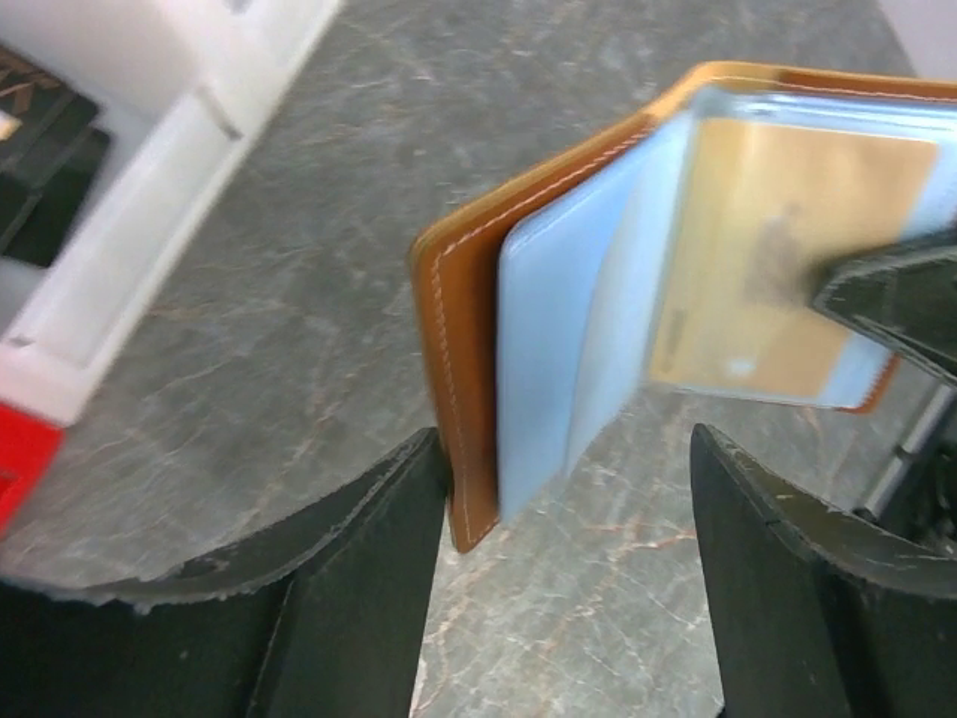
- Distance between end-effector fingertips and the card holder at pixel (536, 367)? [centimetres] Just the number.
= 2.9
